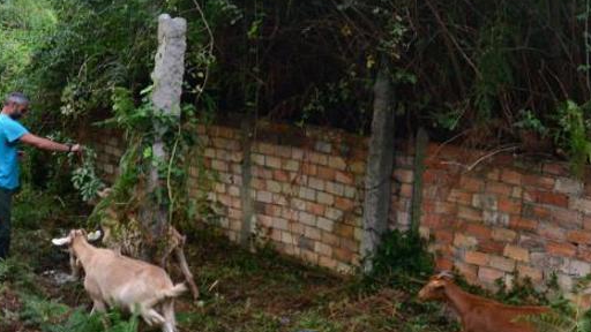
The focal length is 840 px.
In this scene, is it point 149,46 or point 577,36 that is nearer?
point 577,36

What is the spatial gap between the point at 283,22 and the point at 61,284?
306cm

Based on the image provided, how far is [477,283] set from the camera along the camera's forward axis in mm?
6793

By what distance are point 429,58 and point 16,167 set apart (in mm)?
3616

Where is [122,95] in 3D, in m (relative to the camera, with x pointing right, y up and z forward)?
(-1.27, 0.53, 6.20)

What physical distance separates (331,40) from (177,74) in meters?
1.91

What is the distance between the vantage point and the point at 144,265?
18.6ft

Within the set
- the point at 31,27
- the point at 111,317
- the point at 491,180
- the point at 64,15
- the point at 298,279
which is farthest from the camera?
the point at 31,27

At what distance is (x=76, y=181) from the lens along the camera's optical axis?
24.1 ft

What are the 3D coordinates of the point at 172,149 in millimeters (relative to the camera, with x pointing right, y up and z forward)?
(-915, 126, 6263)

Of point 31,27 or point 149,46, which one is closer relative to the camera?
point 149,46

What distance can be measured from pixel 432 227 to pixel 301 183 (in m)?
1.62

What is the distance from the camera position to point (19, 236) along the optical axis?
29.1ft

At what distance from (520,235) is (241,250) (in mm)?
3233

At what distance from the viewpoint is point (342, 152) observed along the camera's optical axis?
25.8ft

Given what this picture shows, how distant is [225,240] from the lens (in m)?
8.97

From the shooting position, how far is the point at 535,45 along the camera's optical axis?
6.48m

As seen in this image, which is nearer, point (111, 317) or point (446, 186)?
point (111, 317)

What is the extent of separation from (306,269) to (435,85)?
7.67 ft

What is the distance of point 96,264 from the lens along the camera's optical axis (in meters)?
5.93

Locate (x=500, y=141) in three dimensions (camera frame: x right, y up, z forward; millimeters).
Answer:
(1621, 197, 6605)

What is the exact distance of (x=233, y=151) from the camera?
352 inches

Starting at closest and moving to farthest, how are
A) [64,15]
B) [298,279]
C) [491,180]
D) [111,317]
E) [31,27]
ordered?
[111,317] → [491,180] → [298,279] → [64,15] → [31,27]
